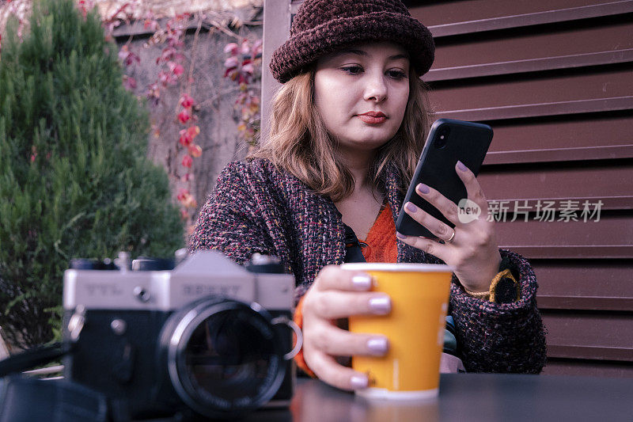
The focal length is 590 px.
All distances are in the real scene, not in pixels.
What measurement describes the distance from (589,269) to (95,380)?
182 cm

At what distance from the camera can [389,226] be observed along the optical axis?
1.50 meters

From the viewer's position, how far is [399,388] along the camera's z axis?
638 mm

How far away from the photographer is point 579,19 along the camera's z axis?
77.5 inches

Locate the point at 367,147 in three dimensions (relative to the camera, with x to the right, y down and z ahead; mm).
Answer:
(127, -158, 1478)

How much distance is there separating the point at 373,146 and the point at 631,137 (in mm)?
1000

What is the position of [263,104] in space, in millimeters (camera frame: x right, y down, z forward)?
(-200, -407, 2258)

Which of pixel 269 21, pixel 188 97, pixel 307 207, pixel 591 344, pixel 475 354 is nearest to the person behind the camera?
pixel 475 354

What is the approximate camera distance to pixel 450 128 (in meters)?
1.12

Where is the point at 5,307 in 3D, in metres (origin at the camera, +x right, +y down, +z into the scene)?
(-1.58, 0.49, 3.00)

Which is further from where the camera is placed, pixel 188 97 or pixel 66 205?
pixel 188 97

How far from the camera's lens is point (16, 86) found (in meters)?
3.02

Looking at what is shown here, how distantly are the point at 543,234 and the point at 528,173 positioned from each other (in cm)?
22

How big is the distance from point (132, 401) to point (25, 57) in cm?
304

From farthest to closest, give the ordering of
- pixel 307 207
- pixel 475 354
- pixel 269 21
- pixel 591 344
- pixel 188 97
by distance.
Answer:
pixel 188 97 → pixel 269 21 → pixel 591 344 → pixel 307 207 → pixel 475 354

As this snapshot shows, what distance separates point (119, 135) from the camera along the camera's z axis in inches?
123

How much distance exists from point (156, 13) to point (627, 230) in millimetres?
3226

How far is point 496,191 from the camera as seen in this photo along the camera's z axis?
211 cm

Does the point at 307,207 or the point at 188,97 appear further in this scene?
the point at 188,97

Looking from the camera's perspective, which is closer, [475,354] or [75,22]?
[475,354]

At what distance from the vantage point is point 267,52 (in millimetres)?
2318

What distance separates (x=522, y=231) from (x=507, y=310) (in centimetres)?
114

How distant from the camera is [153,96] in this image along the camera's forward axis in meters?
4.04
